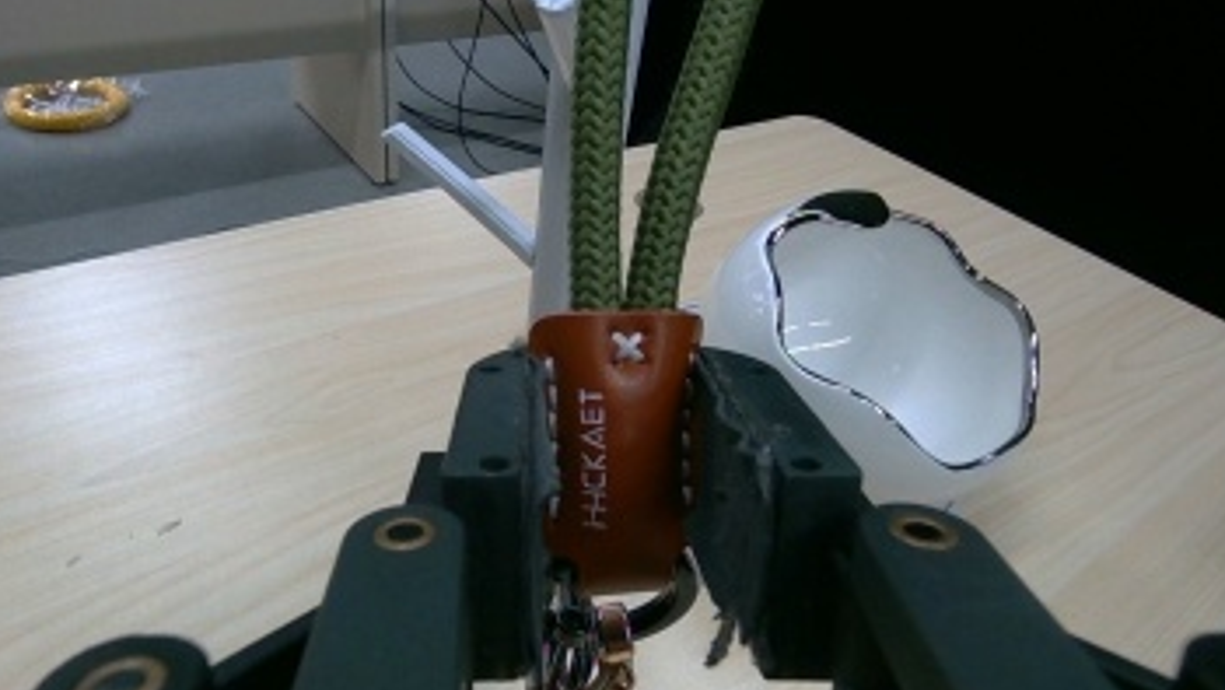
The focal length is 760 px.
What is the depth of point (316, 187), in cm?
173.0
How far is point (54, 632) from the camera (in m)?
0.252
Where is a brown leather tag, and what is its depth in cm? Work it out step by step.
Position in the image: (614, 355)
Edges: (614, 313), (614, 590)
Span in pixels = 590 − 313 = 277 px
Real span ≈ 3.5 cm
Distance from the camera = focal length × real span / span in pixels = 760 × 3.5 / 277 = 9.6 cm
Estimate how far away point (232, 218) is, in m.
1.590
